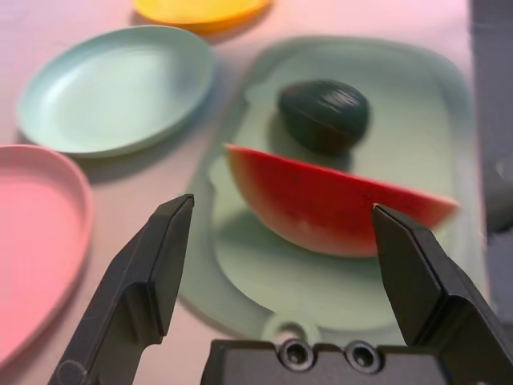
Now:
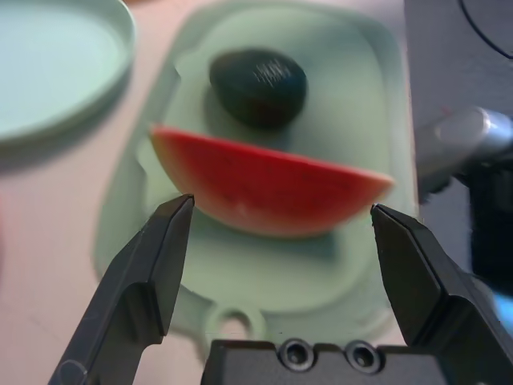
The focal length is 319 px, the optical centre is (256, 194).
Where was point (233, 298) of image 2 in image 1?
[290, 310]
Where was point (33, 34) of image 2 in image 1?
[130, 71]
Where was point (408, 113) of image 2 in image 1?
[476, 142]
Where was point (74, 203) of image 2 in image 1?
[151, 211]
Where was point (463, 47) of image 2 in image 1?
out of view
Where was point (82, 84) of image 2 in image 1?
[165, 111]
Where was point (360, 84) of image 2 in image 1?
[424, 114]
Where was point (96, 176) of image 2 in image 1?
[172, 189]
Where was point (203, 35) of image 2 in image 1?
[272, 69]
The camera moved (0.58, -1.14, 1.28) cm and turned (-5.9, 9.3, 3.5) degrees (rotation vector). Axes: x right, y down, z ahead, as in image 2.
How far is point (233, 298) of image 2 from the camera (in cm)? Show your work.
Match in image 1: (290, 310)
Lens distortion: small
With the camera's turn undone = (290, 310) rotated by (5.9, -9.3, -3.5) degrees = (244, 273)
Shift in y = 273 - 298 = -25 px
Pixels from centre = 273 - 194 = 79 px
Depth = (focal length · move down - pixels from centre · move ahead) / shift = (319 · (-1.14) - 79 · 1.28) / (-25) = (-363.66 - 101.12) / (-25) = -464.78 / (-25) = 18.6 cm
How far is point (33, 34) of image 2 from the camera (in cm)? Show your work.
Match in image 1: (130, 71)
Lens distortion: small
With the camera's turn undone = (130, 71) rotated by (5.9, -9.3, -3.5) degrees = (48, 29)
Shift in x = 48 - 33 = 15 px
Pixels from centre = 48 - 256 = -208 px
Depth = (focal length · move right - pixels from centre · move ahead) / shift = (319 · 0.58 - (-208) · 1.28) / 15 = (185.02 - (-266.24)) / 15 = 451.26 / 15 = 30.1 cm
